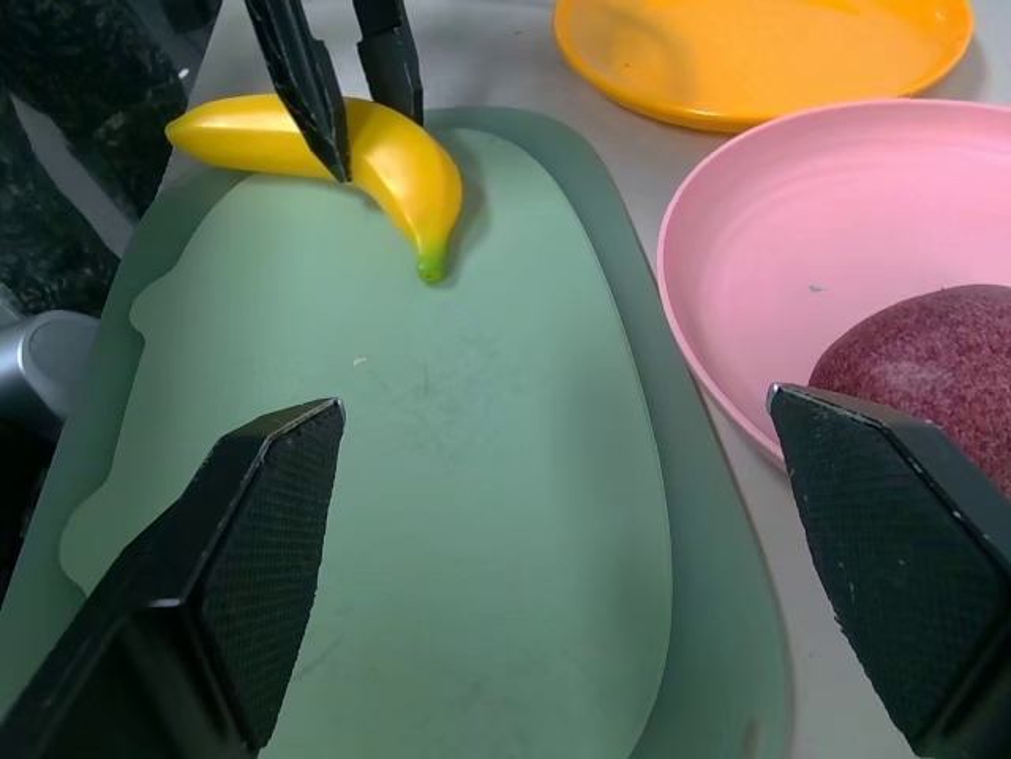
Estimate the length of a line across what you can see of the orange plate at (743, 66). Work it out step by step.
True size ≈ 16.9 cm
Opposite edges: (574, 66), (951, 66)
Size in the image = 951 − 574 = 377 px
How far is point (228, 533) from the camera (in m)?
0.063
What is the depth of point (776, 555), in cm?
16.8
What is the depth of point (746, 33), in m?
0.340
